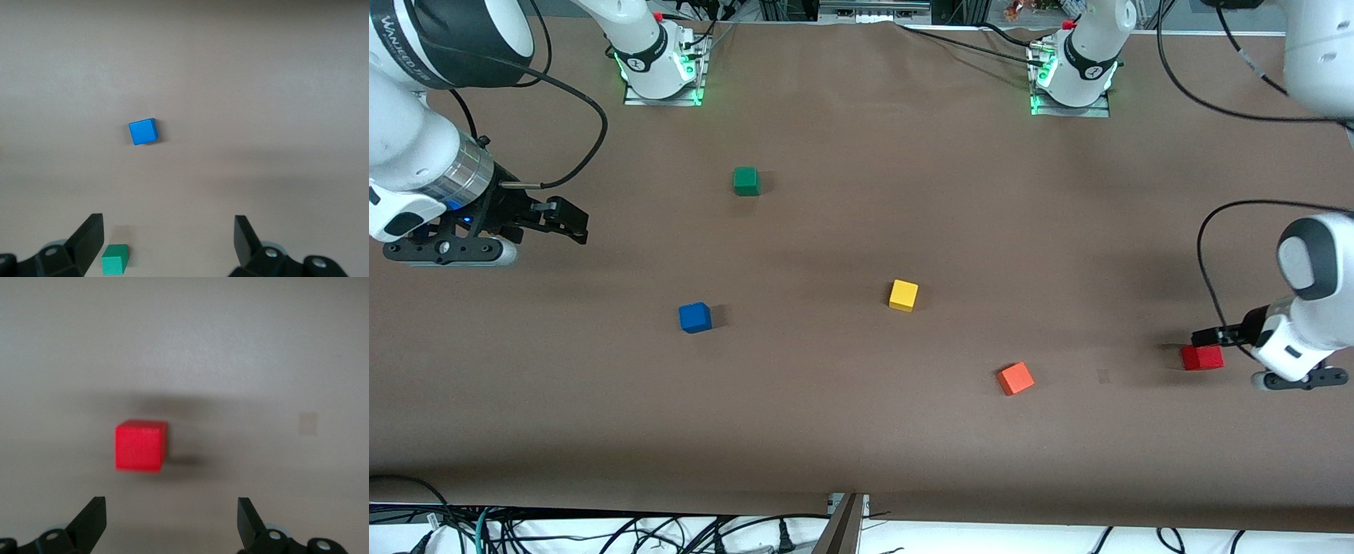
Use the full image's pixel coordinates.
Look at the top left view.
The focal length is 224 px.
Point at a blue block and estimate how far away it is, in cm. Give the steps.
Pixel: (143, 131)
Endpoints: (141, 120), (146, 143)
Span in pixels = sqrt((146 - 141)**2 + (143 - 120)**2) = 24 px
Actual span ~ 5.1 cm
Distance = focal length * actual span / span in pixels = 224 * 5.1 / 24 = 47.6 cm
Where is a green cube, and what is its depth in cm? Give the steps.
Pixel: (114, 258)
Endpoints: (101, 259), (128, 259)
Span in pixels = 128 - 101 = 27 px
Actual span ~ 6.6 cm
Distance = focal length * actual span / span in pixels = 224 * 6.6 / 27 = 54.8 cm
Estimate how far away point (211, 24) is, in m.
0.496
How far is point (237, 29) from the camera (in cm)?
49.7
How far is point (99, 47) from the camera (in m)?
0.502
